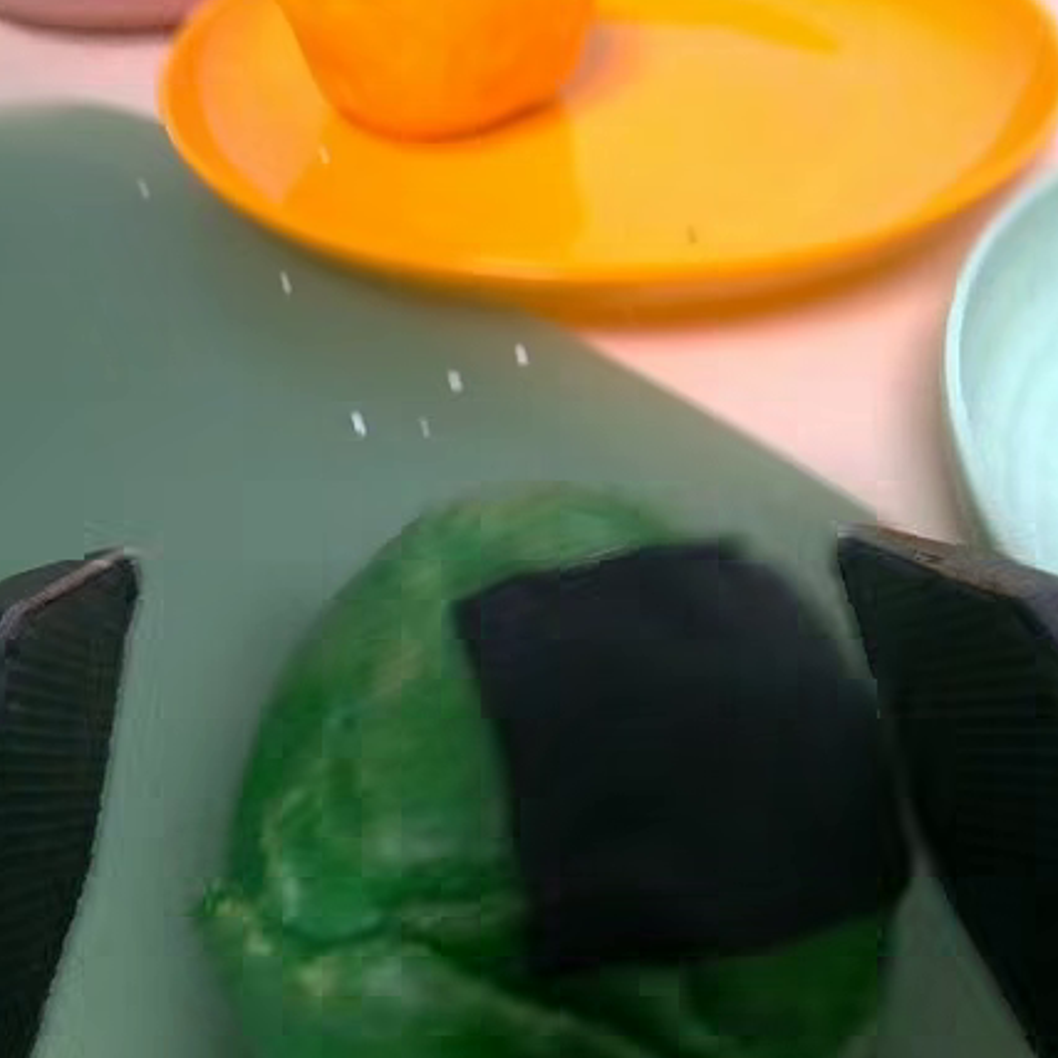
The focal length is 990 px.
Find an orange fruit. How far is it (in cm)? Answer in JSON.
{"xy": [437, 30], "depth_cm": 19.9}
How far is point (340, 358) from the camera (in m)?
0.177
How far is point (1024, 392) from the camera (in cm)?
14.6
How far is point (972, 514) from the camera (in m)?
0.135
